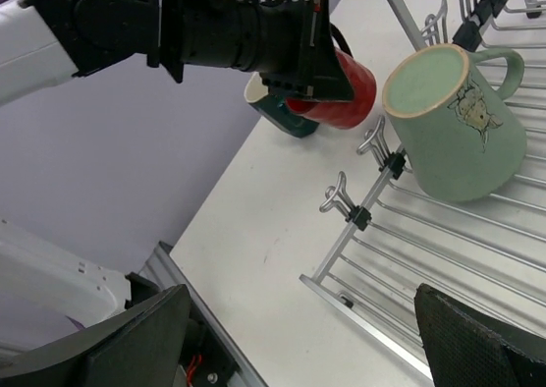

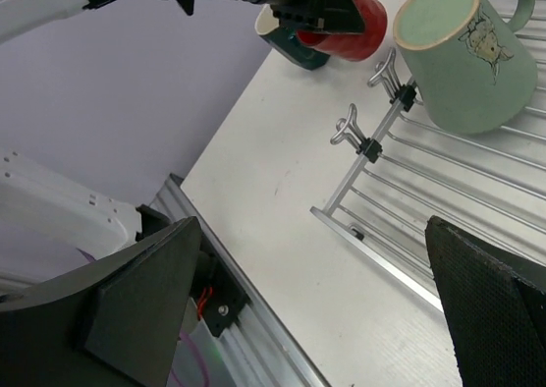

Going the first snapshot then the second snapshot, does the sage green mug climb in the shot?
yes
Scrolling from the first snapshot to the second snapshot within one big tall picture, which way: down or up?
down
